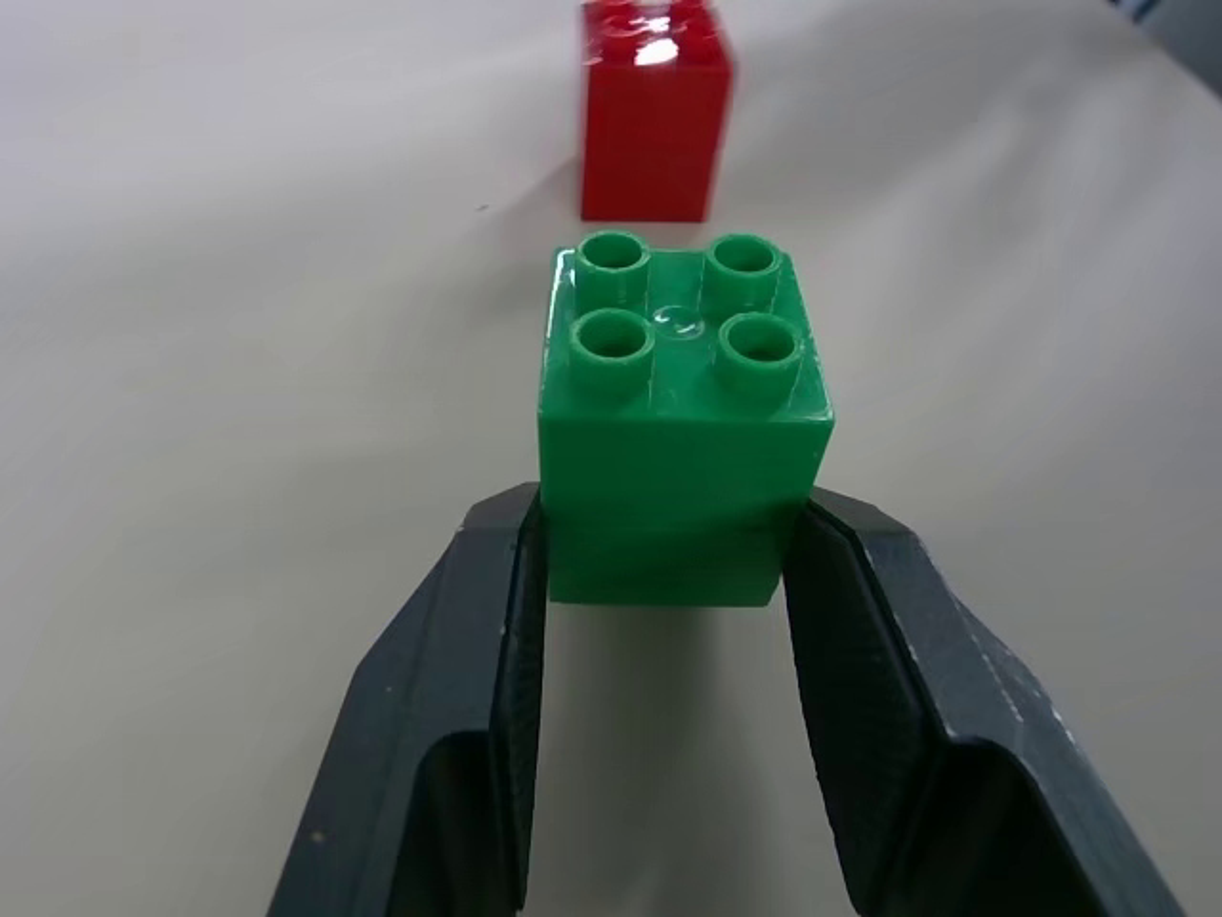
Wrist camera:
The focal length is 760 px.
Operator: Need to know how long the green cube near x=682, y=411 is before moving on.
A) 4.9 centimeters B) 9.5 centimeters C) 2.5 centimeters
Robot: A) 4.9 centimeters
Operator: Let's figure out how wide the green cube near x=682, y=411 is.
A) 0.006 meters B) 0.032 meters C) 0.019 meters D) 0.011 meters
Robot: B) 0.032 meters
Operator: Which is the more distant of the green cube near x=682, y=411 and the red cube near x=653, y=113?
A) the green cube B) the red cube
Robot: B) the red cube
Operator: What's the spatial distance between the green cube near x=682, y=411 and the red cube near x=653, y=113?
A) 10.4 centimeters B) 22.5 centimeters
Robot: A) 10.4 centimeters
